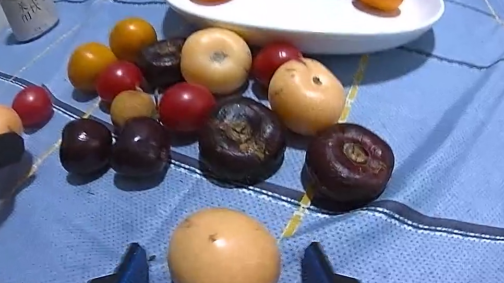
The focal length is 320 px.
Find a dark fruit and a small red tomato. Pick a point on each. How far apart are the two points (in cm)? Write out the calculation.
Dark fruit: pixel (243, 135), depth ≈ 15.2 cm
Small red tomato: pixel (185, 105), depth ≈ 16.5 cm
Gap in the image plane ≈ 3.4 cm
Depth gap = 16.5 - 15.2 = 1.3 cm
Distance = √(gap in the image plane² + depth gap²) = √(3.4² + 1.3²) = 3.6 cm
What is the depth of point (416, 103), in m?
0.177
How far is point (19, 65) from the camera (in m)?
0.286
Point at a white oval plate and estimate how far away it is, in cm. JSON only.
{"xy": [286, 1], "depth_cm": 26.8}
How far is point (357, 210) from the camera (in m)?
0.135
